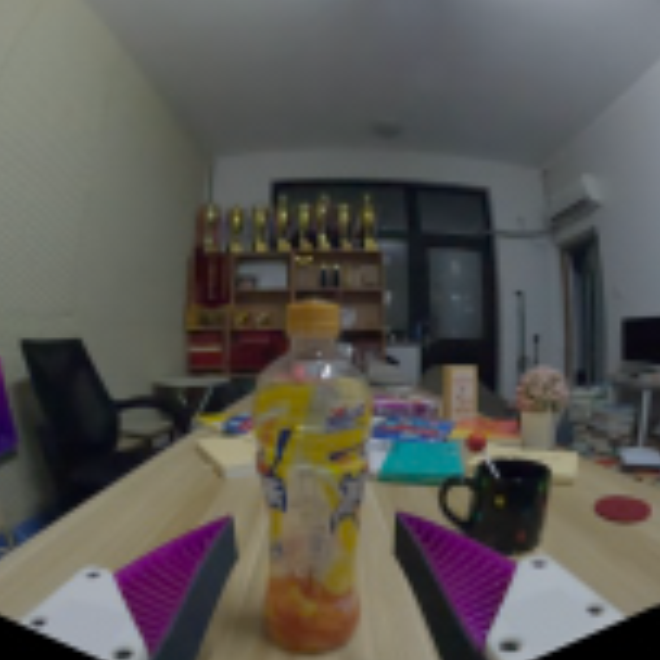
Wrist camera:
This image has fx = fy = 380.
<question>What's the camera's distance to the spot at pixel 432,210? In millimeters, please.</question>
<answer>3789 mm</answer>
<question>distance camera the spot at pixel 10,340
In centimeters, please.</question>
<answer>120.8 cm</answer>
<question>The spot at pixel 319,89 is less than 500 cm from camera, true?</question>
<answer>yes</answer>
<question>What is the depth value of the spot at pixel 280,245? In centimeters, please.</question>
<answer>350.5 cm</answer>
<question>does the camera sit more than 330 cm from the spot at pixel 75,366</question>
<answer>no</answer>
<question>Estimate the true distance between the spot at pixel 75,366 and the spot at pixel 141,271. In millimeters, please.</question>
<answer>1251 mm</answer>
